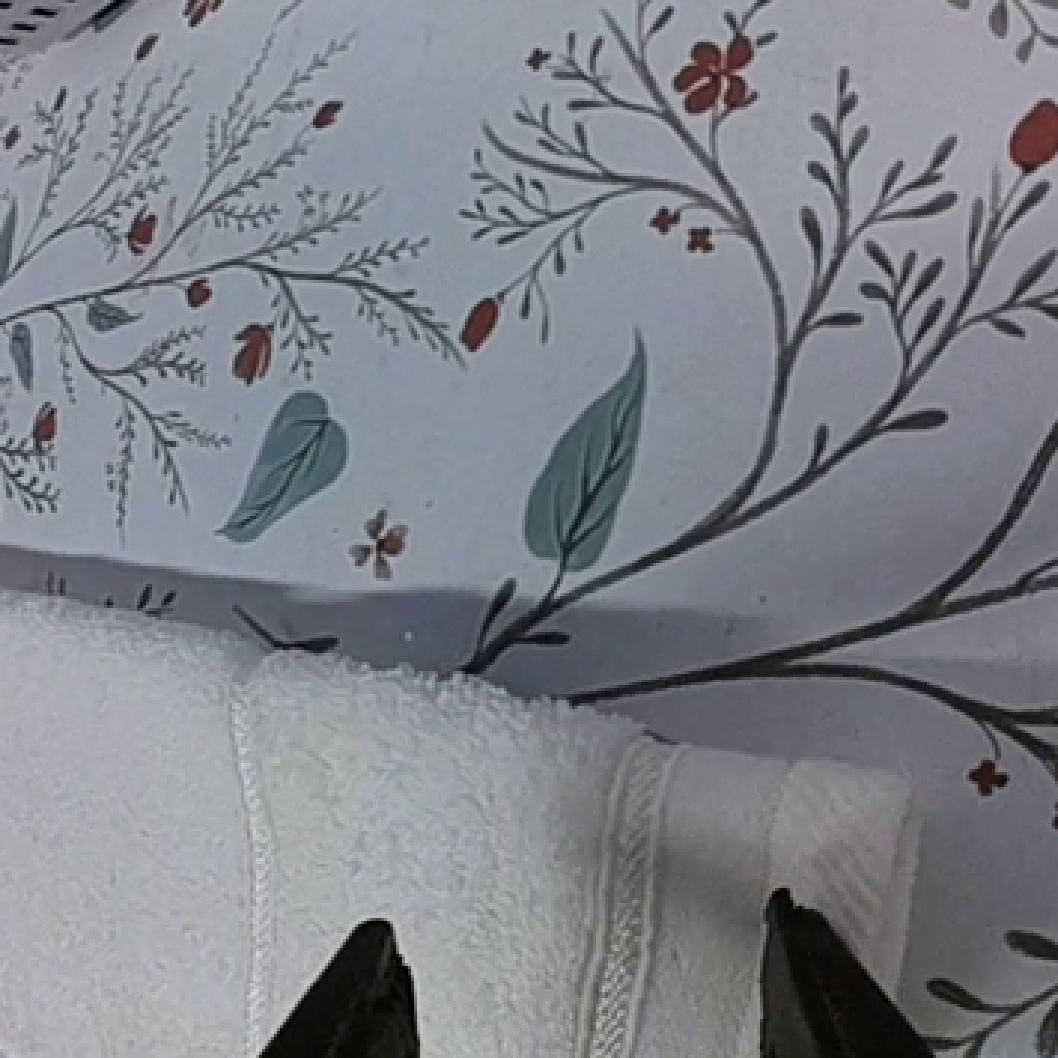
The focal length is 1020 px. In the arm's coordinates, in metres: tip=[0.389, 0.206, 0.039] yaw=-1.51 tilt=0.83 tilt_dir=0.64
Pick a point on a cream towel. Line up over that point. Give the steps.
Cream towel: pixel (481, 865)
Spot straight below the gripper: (663, 925)
Gap right in the image ≈ -0.026 m
Gap up in the image ≈ 0.006 m
Image right, in the arm's axes = (cos(yaw), sin(yaw)) = (cos(-1.51), sin(-1.51)) = (0.061, -0.998)
Image up, in the arm's axes = (-sin(yaw), cos(yaw)) = (0.998, 0.061)
Move = gap right × image right + gap up × image up = -0.026 × (0.061, -0.998) + 0.006 × (0.998, 0.061) = (0.004, 0.026) m
Goal = tip + move = (0.389, 0.206) + (0.004, 0.026) = (0.393, 0.232) m
Distance to move = √(0.004² + 0.026²) = 0.026 m
Lined up to begin with (within 0.02 m)? 0.026 ≥ 0.02, so no
